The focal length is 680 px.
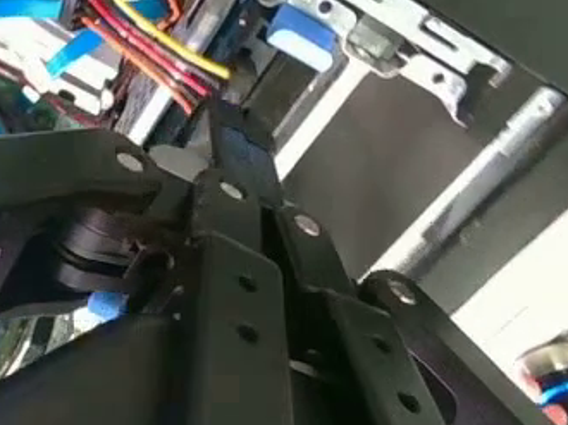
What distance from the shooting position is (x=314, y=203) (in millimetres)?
315

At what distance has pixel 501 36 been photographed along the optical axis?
0.160 metres

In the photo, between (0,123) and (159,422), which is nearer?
(159,422)

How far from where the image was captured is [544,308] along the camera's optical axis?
0.454 meters

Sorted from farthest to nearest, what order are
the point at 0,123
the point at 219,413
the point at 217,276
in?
the point at 0,123
the point at 217,276
the point at 219,413

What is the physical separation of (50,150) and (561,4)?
0.382 feet

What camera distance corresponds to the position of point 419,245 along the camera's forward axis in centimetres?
20.0

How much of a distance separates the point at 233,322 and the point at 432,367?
4.5 cm

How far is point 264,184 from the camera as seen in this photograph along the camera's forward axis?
0.472ft

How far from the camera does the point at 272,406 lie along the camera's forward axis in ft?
0.253

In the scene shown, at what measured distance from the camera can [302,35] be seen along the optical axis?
167 millimetres

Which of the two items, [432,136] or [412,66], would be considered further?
[432,136]

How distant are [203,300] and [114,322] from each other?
0.012 meters

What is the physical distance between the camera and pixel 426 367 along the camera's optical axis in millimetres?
118

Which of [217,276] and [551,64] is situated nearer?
[217,276]

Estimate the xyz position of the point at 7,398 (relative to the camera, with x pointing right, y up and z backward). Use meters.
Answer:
(-0.029, -0.019, -0.068)

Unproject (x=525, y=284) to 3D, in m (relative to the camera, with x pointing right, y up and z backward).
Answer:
(0.145, -0.043, -0.442)

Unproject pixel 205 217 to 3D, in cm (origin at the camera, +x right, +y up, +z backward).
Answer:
(-1.4, -0.1, -11.7)

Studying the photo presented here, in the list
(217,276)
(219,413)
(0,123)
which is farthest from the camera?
(0,123)

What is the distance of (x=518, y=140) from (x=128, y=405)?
0.138 metres

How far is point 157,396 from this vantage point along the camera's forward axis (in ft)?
0.258

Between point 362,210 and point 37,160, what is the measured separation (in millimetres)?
185

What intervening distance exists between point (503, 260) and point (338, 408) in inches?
4.54
